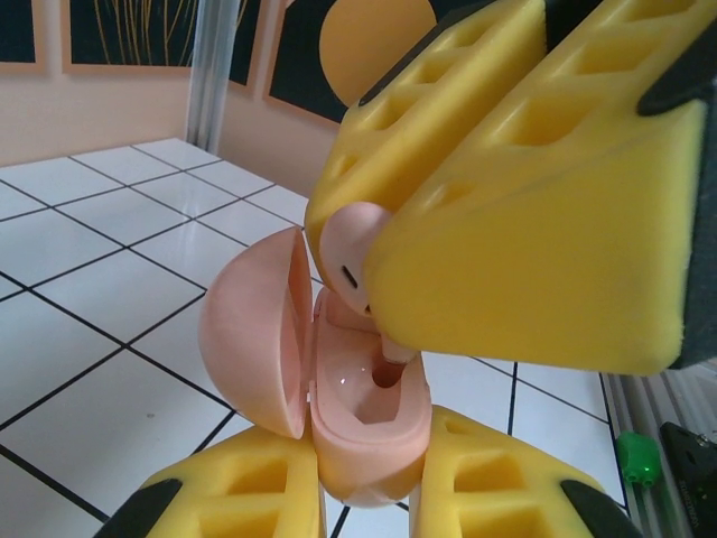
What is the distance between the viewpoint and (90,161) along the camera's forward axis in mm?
567

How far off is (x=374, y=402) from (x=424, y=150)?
0.142ft

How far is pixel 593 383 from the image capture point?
48.5 centimetres

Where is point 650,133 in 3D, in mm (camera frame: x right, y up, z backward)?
(28, 13, -42)

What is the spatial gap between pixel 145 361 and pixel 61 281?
0.116m

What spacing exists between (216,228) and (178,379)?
0.791ft

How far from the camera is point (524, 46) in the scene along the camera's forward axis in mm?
80

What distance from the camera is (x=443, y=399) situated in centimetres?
39.2

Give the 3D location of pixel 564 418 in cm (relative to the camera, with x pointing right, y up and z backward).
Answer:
(19.8, -14.0, -41.9)

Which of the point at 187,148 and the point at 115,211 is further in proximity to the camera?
the point at 187,148

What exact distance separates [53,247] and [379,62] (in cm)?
48.2

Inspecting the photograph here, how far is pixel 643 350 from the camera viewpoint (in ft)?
0.174

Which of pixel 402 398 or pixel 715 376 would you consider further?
pixel 715 376

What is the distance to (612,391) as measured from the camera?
49.4 centimetres

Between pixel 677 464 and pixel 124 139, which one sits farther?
pixel 124 139

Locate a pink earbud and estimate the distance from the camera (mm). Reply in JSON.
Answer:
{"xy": [345, 256], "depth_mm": 65}

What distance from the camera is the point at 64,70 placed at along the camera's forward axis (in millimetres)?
512

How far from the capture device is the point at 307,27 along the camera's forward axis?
655 millimetres
